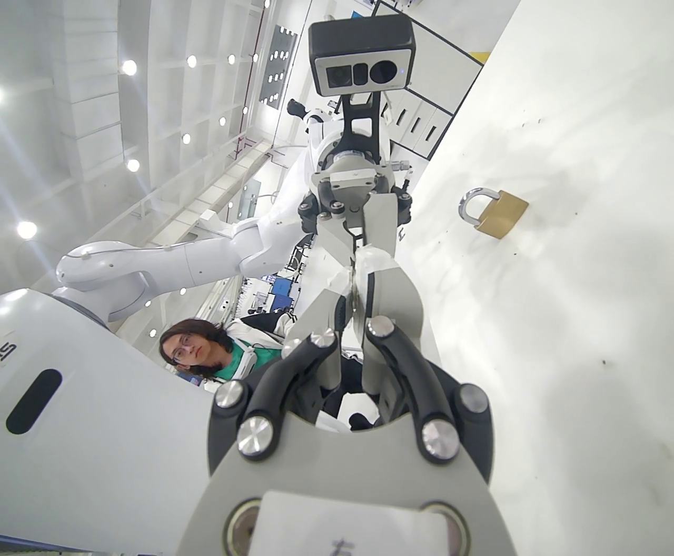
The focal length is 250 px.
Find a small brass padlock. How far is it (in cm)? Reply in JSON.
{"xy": [504, 209], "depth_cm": 24.7}
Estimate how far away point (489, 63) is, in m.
0.386
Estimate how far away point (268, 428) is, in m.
0.060
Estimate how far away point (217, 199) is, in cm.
550.4
